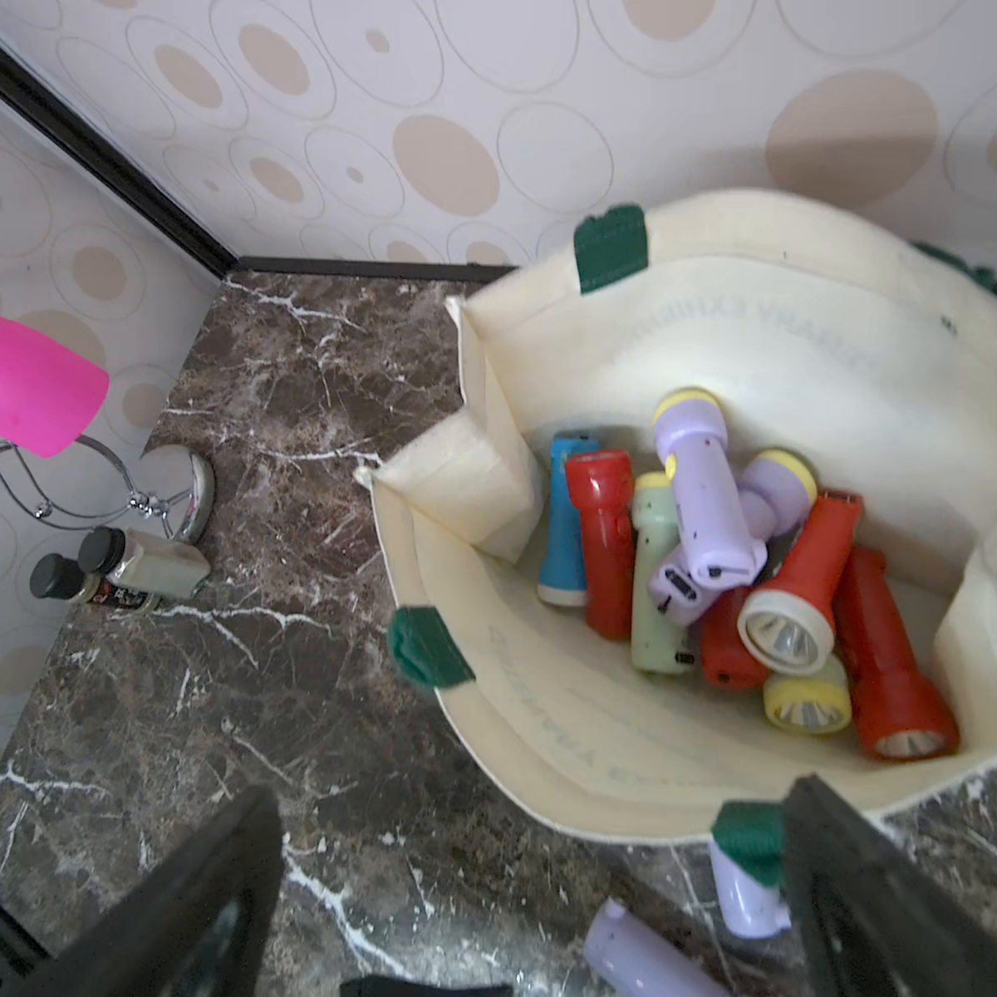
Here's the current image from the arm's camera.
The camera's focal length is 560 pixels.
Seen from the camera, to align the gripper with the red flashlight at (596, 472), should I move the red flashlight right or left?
left
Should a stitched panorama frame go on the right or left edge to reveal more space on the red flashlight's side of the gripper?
right
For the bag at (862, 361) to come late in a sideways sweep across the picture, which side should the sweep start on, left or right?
left
